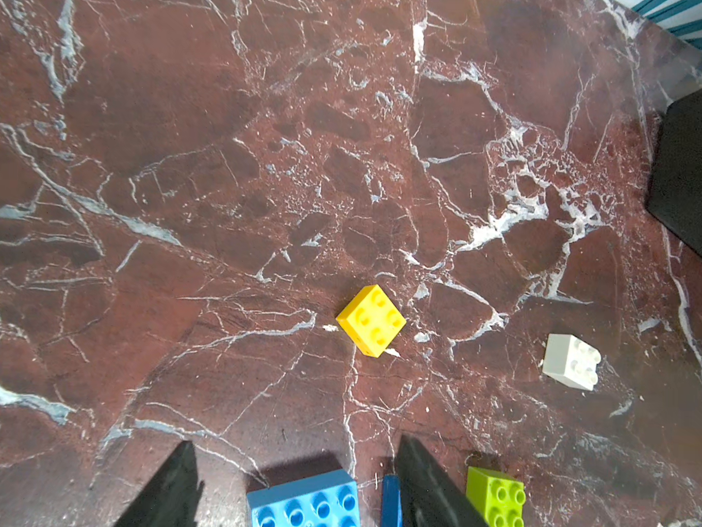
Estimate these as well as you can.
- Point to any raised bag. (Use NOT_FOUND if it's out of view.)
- NOT_FOUND
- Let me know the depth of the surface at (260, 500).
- 193 mm
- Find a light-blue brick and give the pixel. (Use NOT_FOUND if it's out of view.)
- (304, 520)
